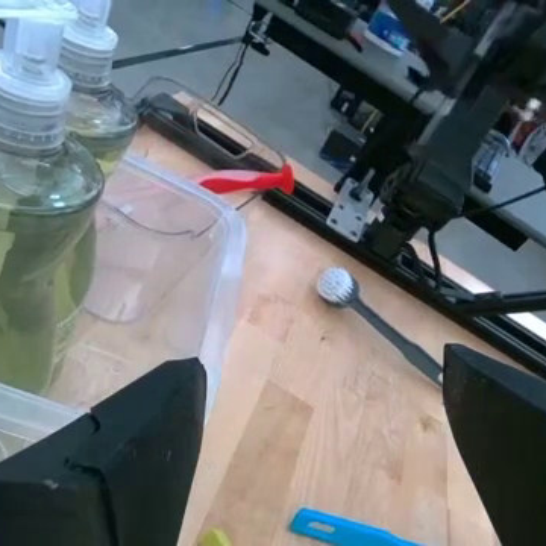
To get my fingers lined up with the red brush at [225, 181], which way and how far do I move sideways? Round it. left: 2 inches
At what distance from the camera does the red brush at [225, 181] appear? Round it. 18 inches
